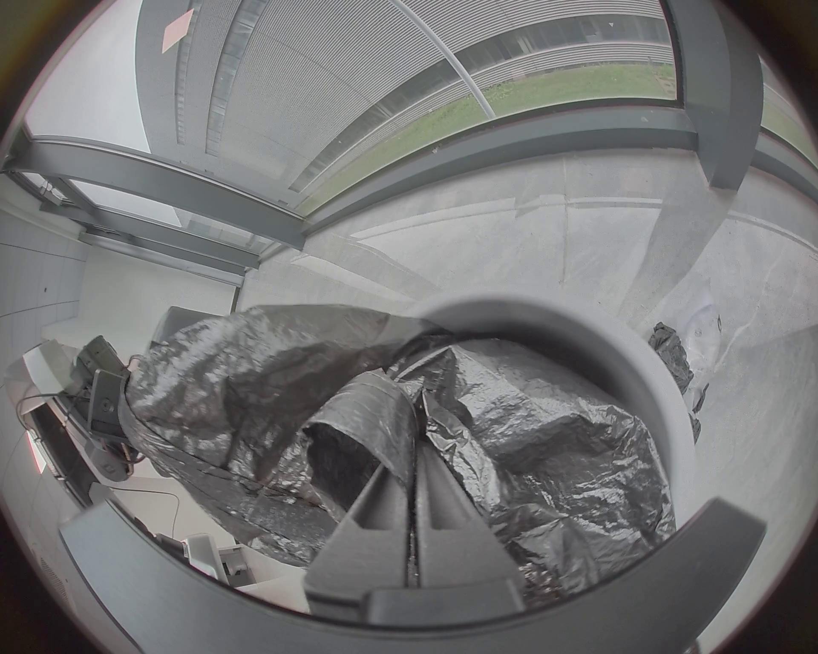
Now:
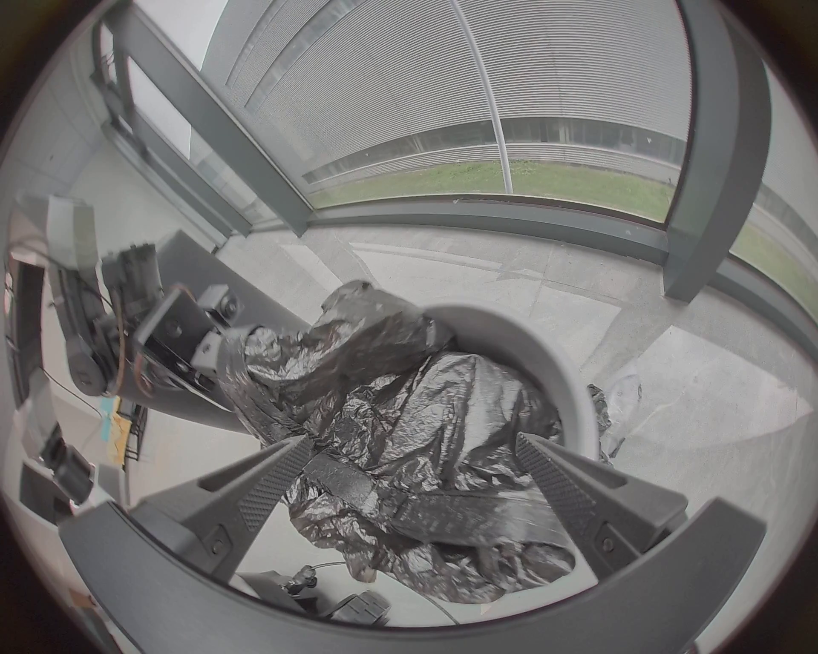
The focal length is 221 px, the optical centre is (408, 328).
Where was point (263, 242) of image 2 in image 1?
[274, 265]
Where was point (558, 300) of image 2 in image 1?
[593, 224]
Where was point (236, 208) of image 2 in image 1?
[239, 247]
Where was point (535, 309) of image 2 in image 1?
[569, 243]
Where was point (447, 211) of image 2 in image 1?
[431, 164]
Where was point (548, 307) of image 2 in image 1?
[583, 236]
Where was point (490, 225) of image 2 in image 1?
[484, 161]
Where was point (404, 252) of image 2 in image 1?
[403, 226]
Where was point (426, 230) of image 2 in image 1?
[418, 193]
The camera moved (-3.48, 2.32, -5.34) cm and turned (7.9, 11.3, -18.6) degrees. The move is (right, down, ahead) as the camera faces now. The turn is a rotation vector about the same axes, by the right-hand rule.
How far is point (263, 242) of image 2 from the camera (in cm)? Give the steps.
In image 1: (274, 265)
Lens distortion: too large to triangulate
Estimated depth ≈ 140.1 cm
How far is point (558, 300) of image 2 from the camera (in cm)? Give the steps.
In image 1: (593, 224)
Lens distortion: too large to triangulate
Estimated depth ≈ 36.9 cm
